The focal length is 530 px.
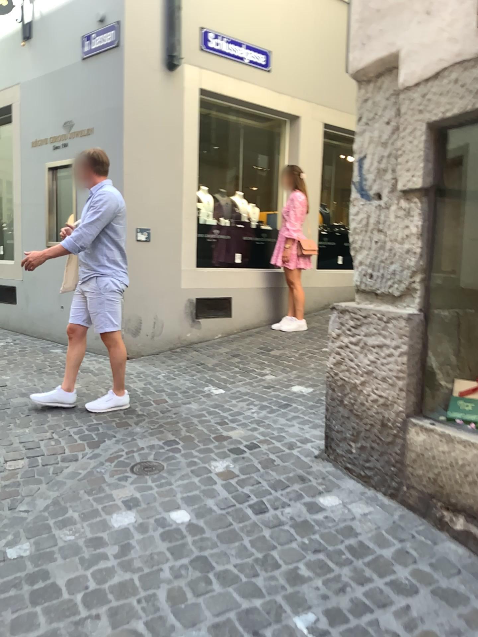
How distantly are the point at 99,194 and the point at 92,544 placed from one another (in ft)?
6.86

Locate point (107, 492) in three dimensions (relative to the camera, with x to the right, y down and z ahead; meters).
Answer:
(-0.63, 0.83, 2.49)

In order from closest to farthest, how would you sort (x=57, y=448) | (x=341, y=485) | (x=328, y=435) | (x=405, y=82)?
(x=405, y=82)
(x=341, y=485)
(x=328, y=435)
(x=57, y=448)

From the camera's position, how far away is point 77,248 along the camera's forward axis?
334cm

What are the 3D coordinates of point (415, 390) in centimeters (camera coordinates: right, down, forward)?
(78, 33, 236)

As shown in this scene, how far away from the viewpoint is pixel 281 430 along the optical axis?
3195 millimetres

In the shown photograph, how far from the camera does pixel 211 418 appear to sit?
3.44 metres

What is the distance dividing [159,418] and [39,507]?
1175 mm

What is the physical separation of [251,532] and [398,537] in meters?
0.60

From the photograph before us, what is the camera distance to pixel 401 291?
2.41 meters

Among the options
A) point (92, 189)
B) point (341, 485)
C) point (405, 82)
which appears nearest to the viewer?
point (405, 82)

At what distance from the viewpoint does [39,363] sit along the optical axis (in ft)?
15.5

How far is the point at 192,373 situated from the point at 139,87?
102 inches

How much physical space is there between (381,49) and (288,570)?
226 centimetres

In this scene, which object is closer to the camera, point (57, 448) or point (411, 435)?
point (411, 435)

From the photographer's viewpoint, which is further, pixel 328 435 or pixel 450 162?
pixel 328 435

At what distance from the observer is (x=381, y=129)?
2.45 meters

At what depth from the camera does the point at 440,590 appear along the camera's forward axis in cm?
188

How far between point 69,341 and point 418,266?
2.33 meters

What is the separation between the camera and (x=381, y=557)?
204cm

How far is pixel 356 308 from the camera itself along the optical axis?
103 inches

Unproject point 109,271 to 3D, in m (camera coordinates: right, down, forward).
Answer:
(-0.84, -0.29, 3.39)

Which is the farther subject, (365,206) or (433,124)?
(365,206)
